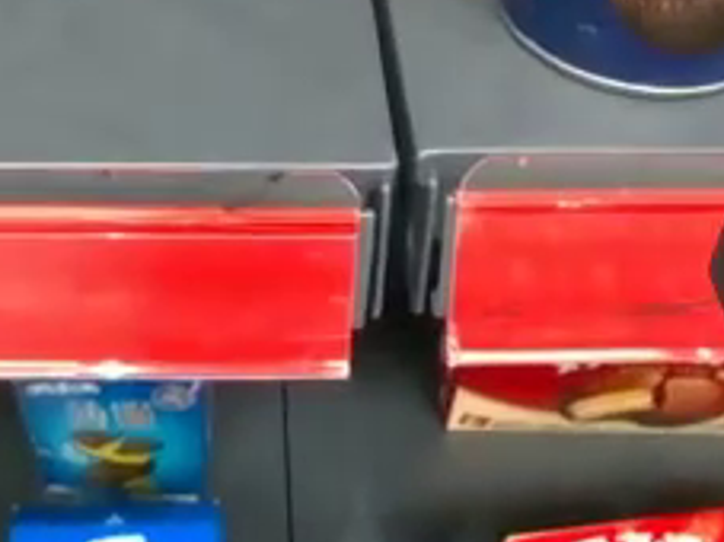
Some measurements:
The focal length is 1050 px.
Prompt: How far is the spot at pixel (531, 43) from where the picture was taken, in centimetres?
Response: 24.1 centimetres

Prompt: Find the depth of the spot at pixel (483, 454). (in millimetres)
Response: 635 millimetres

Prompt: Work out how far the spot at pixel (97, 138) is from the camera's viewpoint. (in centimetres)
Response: 21.7 centimetres

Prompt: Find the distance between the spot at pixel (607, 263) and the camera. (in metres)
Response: 0.226 metres

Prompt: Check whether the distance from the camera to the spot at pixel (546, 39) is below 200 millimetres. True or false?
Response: false

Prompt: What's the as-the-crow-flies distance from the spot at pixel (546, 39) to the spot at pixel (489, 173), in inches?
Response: 1.5 inches

